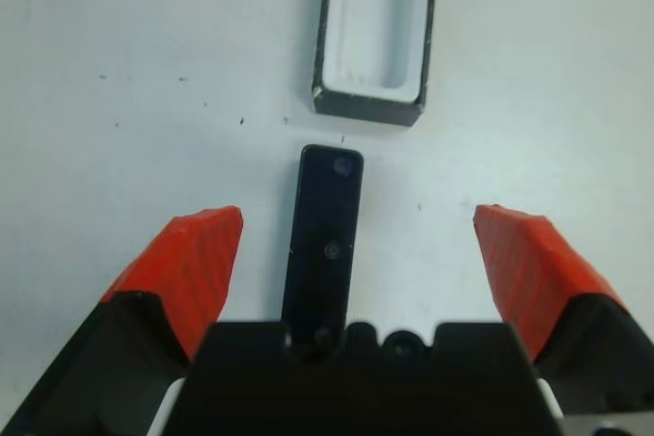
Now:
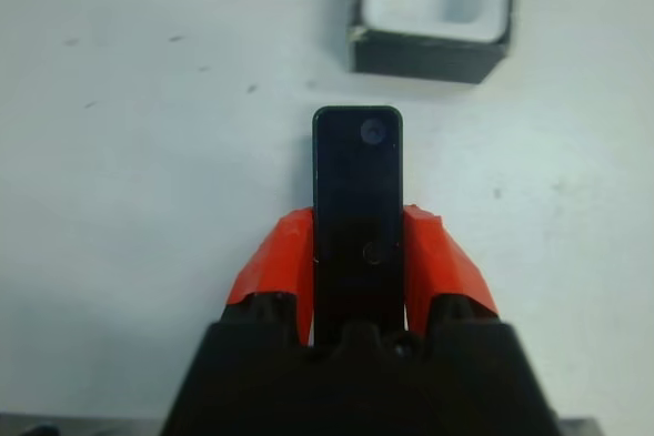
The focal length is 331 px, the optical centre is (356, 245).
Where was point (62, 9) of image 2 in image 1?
[90, 50]
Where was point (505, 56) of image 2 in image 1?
[422, 112]
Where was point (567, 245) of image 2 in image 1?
[469, 246]
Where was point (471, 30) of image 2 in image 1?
[397, 93]
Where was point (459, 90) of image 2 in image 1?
[393, 130]
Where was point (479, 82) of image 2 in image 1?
[407, 125]
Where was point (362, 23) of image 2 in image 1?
[321, 85]
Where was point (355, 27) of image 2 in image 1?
[316, 87]
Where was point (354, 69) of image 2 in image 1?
[316, 112]
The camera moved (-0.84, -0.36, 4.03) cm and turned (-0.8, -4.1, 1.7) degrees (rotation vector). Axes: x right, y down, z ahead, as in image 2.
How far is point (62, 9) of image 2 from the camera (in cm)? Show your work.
Same point in image 1: (90, 50)
Lens distortion: too large to triangulate
Depth ≈ 10.8 cm
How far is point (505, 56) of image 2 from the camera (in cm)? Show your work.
Same point in image 1: (422, 112)
Lens distortion: small
Without the rotation = (422, 112) rotated by (0.8, 4.1, -1.7) degrees = (443, 102)
Shift in x = 443 - 505 = -62 px
Pixels from centre = 443 - 356 = 87 px
Depth = (focal length · move right - pixels from centre · move ahead) / shift = (331 · (-0.84) - 87 · 4.03) / (-62) = (-278.04 - 350.61) / (-62) = -628.65 / (-62) = 10.1 cm
